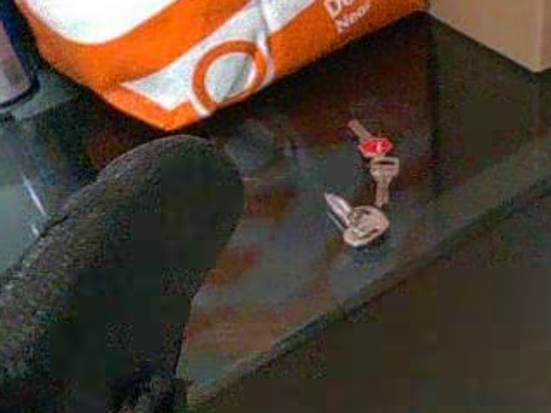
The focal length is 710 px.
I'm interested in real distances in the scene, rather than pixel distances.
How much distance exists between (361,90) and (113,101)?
0.181 m

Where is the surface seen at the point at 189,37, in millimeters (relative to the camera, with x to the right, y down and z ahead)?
(-58, -117, 486)

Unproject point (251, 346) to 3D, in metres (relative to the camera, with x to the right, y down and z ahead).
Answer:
(-0.011, 0.071, 0.376)

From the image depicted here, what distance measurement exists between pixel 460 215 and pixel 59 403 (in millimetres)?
366

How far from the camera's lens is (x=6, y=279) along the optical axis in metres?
0.073

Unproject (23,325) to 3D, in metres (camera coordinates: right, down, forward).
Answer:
(-0.022, 0.010, 0.067)

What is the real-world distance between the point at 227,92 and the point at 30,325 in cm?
46.0

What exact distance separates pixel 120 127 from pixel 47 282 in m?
0.497

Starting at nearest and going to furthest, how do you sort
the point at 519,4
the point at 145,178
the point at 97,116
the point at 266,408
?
1. the point at 145,178
2. the point at 266,408
3. the point at 519,4
4. the point at 97,116

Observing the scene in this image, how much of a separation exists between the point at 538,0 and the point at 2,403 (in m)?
0.482

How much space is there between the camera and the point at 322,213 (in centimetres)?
43.7

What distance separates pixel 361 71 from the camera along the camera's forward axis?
55.0cm

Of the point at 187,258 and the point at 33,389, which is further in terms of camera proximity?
the point at 187,258

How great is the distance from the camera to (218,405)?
1.200 ft

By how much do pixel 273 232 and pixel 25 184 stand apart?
20.6 cm

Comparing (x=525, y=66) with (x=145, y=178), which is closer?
(x=145, y=178)

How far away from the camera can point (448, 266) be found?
40.7 cm

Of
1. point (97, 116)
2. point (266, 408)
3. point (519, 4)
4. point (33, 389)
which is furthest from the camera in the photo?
point (97, 116)

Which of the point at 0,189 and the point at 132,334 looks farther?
the point at 0,189

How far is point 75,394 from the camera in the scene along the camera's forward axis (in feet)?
0.227

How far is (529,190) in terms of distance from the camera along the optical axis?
416 mm

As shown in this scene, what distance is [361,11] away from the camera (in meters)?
0.535

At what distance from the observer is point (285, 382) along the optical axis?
38.2 cm
